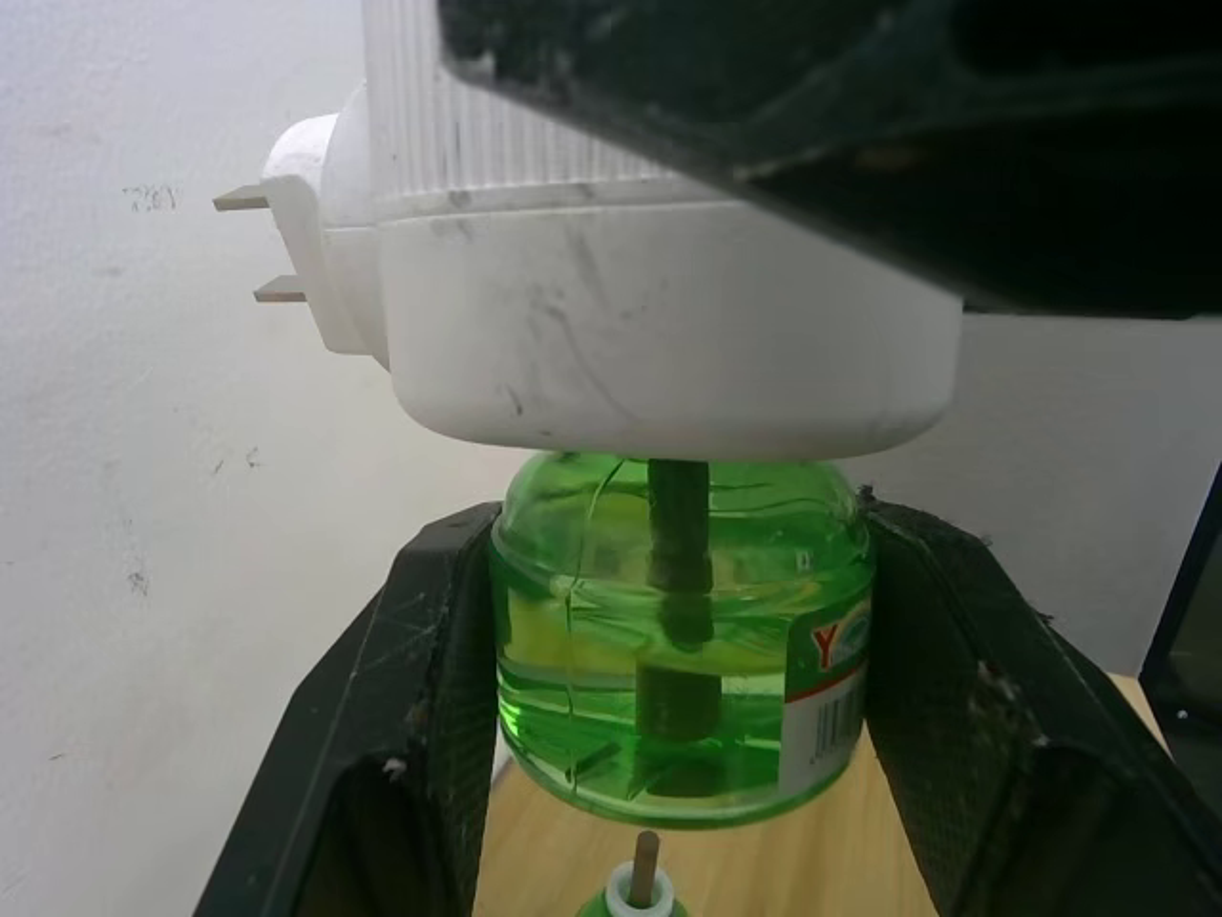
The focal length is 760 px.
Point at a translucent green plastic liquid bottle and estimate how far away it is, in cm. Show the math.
Position in the image: (694, 677)
Edges: (497, 635), (865, 650)
Apparent span = √((865 - 497)² + (650 - 635)²) = 368 px
Real span ≈ 3.7 cm
Depth = focal length · real span / apparent span = 760 · 3.7 / 368 = 7.6 cm
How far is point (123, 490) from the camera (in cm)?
16.9
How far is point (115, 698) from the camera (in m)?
0.171
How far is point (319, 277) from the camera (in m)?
0.076
